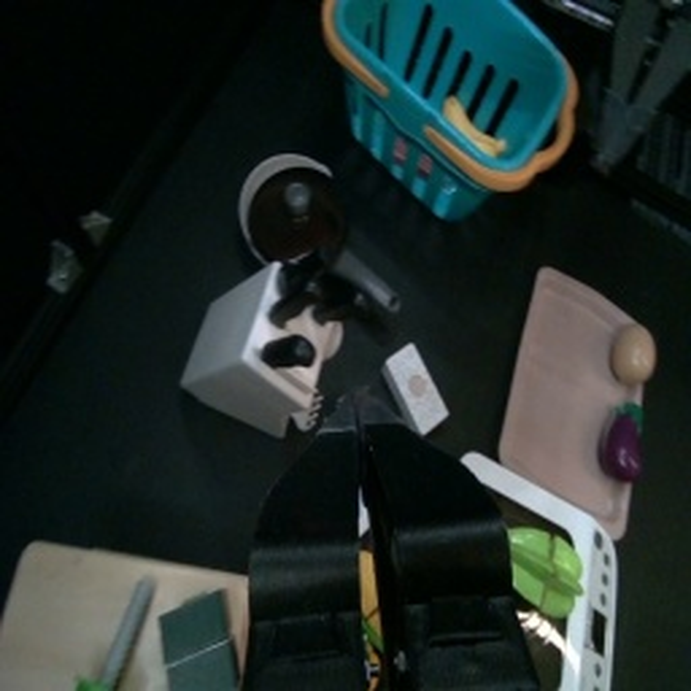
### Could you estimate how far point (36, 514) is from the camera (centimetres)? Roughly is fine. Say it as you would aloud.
thirty-four centimetres

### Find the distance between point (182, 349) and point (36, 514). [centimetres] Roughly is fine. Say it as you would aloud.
fifteen centimetres

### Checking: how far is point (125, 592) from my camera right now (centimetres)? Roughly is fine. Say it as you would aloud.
twenty-six centimetres

